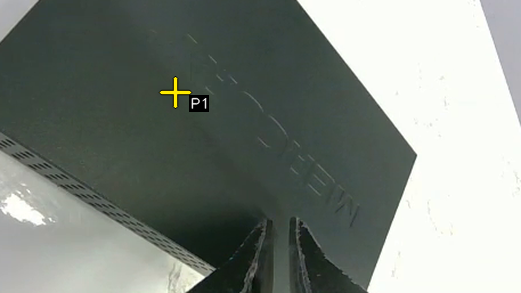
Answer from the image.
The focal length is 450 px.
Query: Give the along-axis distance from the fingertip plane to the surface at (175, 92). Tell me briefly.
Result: 21 millimeters more.
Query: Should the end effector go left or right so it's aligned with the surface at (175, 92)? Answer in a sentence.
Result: For the surface at (175, 92), it's left.
